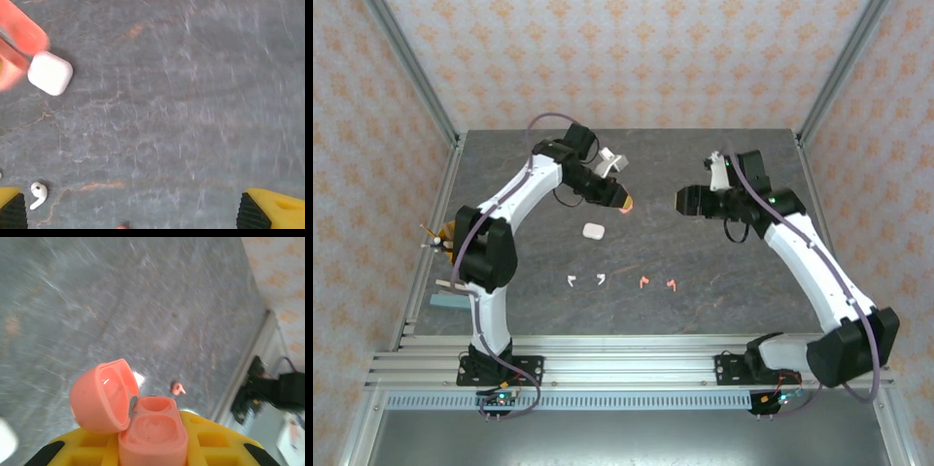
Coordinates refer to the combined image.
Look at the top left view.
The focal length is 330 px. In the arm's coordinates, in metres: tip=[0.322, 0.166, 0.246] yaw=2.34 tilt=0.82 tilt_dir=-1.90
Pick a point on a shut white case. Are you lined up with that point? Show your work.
Shut white case: pixel (50, 73)
Spot straight below the gripper: (245, 177)
Gap right in the picture: about -0.208 m
Gap up in the picture: about 0.117 m
Picture right, in the arm's axes = (cos(yaw), sin(yaw)) = (cos(2.34), sin(2.34)) = (-0.696, 0.718)
Picture up, in the arm's axes = (-sin(yaw), cos(yaw)) = (-0.718, -0.696)
Move = gap right * picture right + gap up * picture up = -0.208 * (-0.696, 0.718) + 0.117 * (-0.718, -0.696) = (0.061, -0.231) m
New position = tip + move = (0.322, 0.166) + (0.061, -0.231) = (0.383, -0.065) m
Length of the move = sqrt(0.061^2 + (-0.231)^2) = 0.239 m
Lined up (within 0.02 m)? 0.239 >= 0.02, so no
